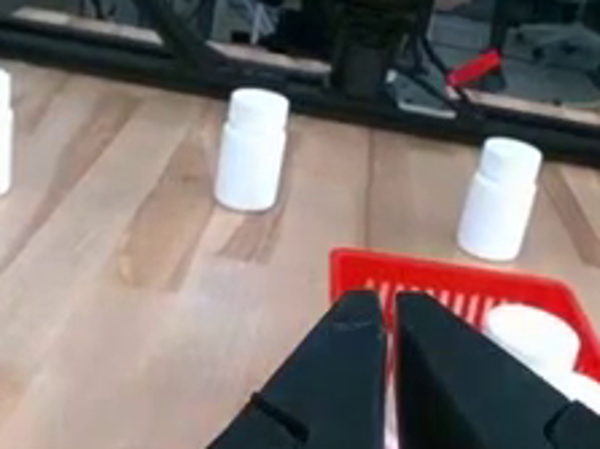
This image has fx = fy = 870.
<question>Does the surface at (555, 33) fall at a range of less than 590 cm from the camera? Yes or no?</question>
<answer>Yes</answer>
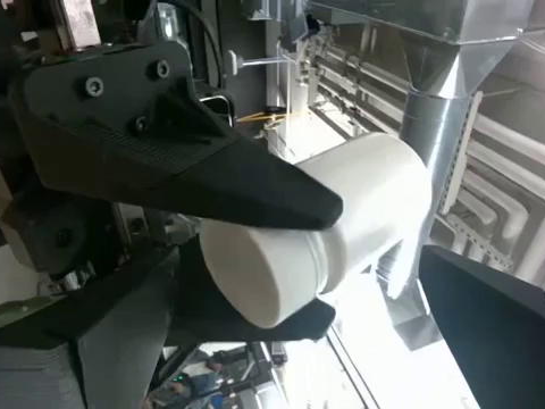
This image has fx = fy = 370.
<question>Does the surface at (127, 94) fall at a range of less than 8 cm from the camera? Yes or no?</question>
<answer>No</answer>
